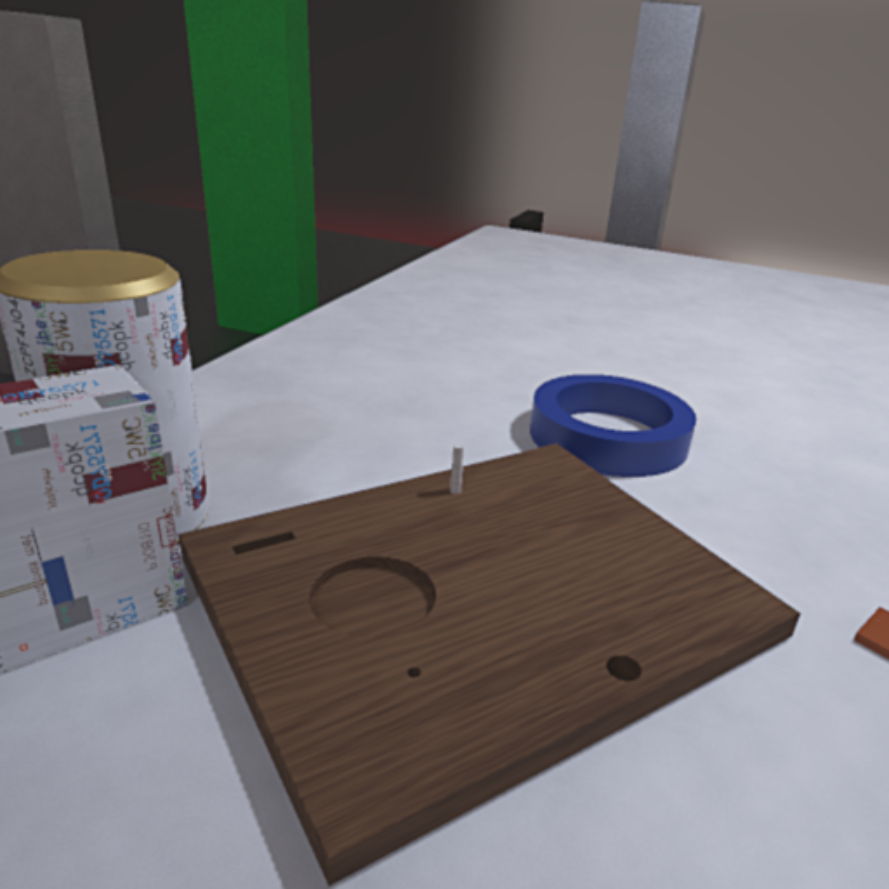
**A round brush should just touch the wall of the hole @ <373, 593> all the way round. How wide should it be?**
5.1 centimeters

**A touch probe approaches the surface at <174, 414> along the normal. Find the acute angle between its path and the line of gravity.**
90°

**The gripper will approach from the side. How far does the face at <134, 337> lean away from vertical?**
0°

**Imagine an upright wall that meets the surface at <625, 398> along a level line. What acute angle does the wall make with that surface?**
0°

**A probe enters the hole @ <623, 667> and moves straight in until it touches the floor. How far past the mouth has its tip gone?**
1.0 centimeters

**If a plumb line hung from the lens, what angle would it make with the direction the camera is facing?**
63°

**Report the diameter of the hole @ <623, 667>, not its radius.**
1.3 centimeters

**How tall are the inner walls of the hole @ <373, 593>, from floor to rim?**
0.6 centimeters

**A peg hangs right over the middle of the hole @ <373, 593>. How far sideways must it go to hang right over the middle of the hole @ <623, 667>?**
10.4 centimeters

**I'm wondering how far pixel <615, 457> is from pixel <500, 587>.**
14.7 centimeters

